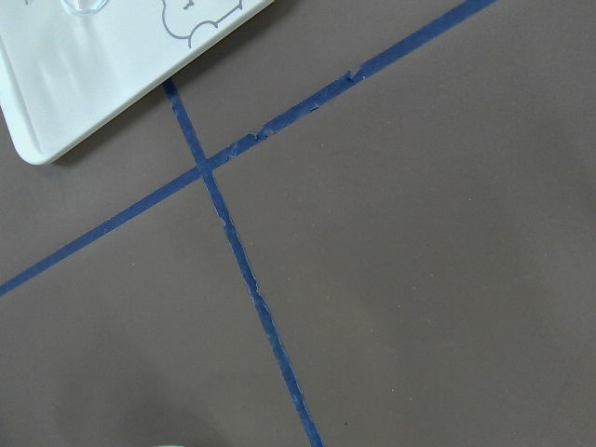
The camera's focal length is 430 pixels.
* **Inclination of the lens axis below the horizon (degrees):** 68
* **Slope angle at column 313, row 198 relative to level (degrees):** 0
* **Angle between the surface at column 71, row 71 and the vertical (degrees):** 90
